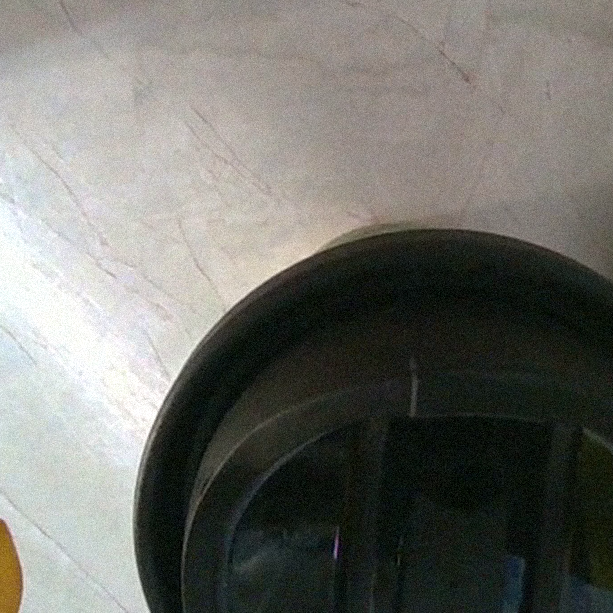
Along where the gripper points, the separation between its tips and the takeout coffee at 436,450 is 0.008 metres.
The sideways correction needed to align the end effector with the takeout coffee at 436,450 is 0.009 metres right.
